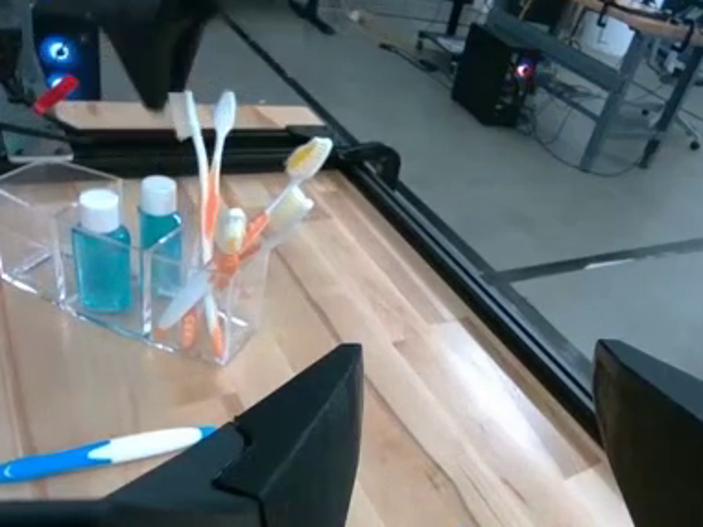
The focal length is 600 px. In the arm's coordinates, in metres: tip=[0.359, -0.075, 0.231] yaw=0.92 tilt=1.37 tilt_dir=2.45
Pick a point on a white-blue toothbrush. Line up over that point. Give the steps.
White-blue toothbrush: at (122, 450)
Where the gripper would land: below the picture
Gap right in the picture ≈ -0.141 m
Gap up in the picture ≈ 0.150 m
Picture right, in the arm's axes = (cos(yaw), sin(yaw)) = (cos(0.92), sin(0.92)) = (0.606, 0.796)
Picture up, in the arm's axes = (-sin(yaw), cos(yaw)) = (-0.796, 0.606)
Move = gap right × picture right + gap up × picture up = -0.141 × (0.606, 0.796) + 0.150 × (-0.796, 0.606) = (-0.205, -0.021) m
Goal = tip + move = (0.359, -0.075) + (-0.205, -0.021) = (0.154, -0.096) m
Length of the move = √((-0.205)² + (-0.021)²) = 0.206 m
Lined up already (within 0.02 m)? 0.206 ≥ 0.02, so no
